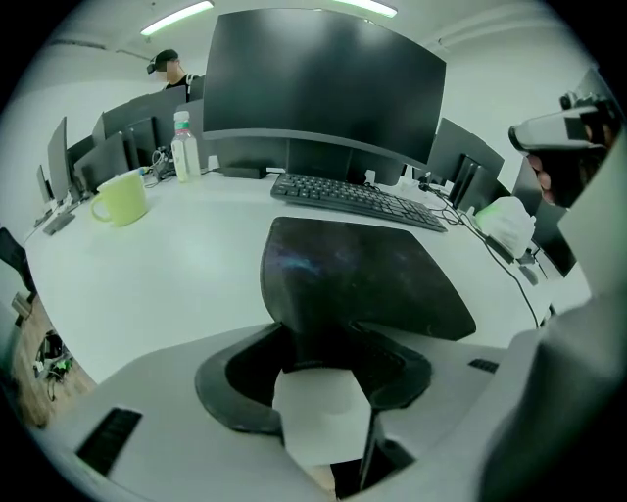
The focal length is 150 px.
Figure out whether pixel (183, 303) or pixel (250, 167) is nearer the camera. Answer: pixel (183, 303)
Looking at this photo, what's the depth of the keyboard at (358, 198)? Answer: 28.6 centimetres
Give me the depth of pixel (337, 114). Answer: 23.2 centimetres
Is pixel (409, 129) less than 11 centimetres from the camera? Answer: nope
